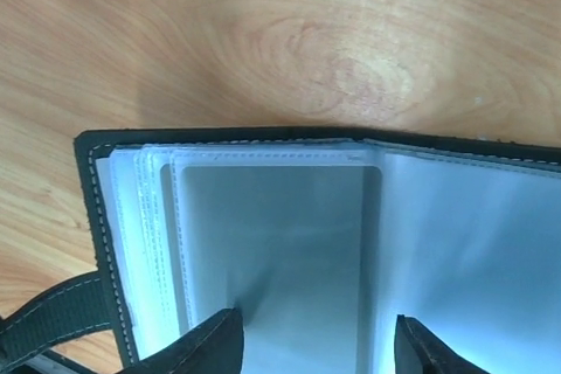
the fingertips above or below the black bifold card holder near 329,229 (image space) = below
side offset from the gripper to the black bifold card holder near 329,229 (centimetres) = 0.4 to the right
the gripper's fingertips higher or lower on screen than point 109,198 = lower
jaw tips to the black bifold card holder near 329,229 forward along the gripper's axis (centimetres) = 1.5
